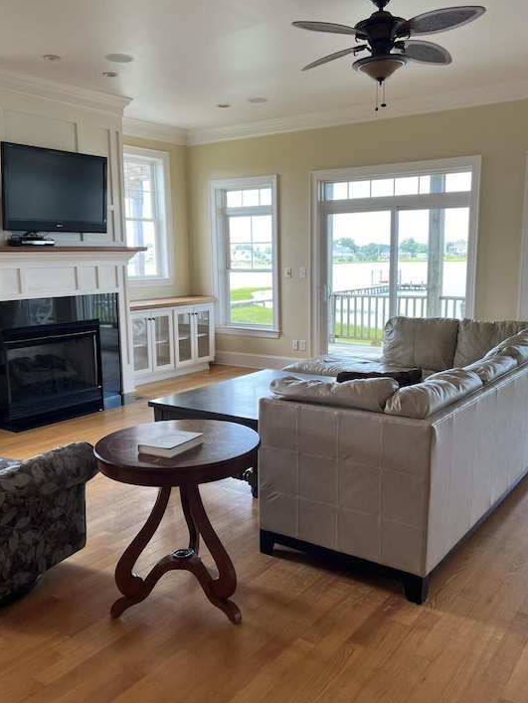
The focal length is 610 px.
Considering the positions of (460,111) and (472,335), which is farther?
(460,111)

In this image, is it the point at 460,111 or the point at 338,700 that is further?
the point at 460,111

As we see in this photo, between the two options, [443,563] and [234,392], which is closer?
[443,563]

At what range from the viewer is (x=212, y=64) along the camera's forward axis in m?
4.85

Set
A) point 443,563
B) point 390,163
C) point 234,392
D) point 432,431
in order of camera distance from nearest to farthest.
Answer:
point 432,431 → point 443,563 → point 234,392 → point 390,163

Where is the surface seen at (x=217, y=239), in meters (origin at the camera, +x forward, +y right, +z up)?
(7.74, -0.58, 1.41)

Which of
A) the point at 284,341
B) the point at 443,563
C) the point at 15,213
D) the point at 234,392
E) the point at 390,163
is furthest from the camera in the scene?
the point at 284,341

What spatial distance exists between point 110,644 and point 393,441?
4.18 feet

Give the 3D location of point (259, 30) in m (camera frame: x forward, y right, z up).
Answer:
(4.10, -0.03, 2.13)

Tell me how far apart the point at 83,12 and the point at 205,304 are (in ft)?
12.9

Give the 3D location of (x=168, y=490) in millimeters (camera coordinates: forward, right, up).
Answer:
(2438, -378, -552)

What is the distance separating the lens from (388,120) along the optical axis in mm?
6199

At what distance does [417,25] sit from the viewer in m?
3.14

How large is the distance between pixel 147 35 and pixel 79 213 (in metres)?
1.92

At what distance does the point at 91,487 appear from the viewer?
3.79 metres

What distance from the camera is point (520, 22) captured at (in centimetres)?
396

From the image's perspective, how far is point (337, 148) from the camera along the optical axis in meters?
6.59

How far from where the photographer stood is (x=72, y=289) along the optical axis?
221 inches

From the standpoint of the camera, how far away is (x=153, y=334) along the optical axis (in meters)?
6.72

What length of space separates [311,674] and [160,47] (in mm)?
4145

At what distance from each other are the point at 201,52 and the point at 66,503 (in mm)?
3444

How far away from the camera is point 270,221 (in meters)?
7.30

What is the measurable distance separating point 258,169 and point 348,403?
5278 mm
